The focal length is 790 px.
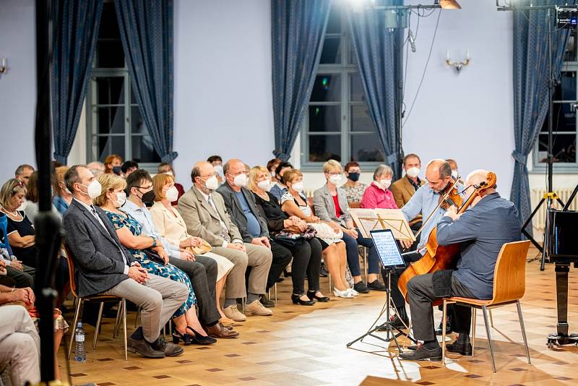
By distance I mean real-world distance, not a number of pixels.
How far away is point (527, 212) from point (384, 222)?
222 inches

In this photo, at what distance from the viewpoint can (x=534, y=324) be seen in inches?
241

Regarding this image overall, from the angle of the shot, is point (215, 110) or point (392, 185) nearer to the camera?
point (392, 185)

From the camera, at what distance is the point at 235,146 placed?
1120 centimetres

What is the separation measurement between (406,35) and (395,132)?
1.36 meters

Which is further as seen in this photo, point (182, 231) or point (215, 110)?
point (215, 110)

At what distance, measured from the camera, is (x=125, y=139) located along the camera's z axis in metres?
11.8

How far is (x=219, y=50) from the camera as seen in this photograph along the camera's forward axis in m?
11.2

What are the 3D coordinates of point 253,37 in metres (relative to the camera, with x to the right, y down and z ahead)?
(-0.49, -2.19, 11.16)

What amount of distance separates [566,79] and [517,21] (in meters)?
1.27

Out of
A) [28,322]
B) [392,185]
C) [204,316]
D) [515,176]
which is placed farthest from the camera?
[515,176]

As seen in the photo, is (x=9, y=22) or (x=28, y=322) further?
(x=9, y=22)

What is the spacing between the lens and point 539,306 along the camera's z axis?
6.92 meters

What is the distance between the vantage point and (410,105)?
36.4ft

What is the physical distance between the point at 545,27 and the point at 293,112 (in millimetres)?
3628

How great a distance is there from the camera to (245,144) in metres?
11.2

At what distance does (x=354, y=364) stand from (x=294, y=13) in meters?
7.04

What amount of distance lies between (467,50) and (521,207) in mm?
2282

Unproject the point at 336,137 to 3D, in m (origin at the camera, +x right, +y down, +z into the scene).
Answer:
(0.69, -0.81, 11.59)

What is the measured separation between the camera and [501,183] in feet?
36.3

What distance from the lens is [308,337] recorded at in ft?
18.9

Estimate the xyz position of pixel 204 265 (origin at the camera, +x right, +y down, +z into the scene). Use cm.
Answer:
(-64, 56, 605)

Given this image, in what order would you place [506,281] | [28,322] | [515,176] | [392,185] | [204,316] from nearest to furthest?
[28,322] < [506,281] < [204,316] < [392,185] < [515,176]
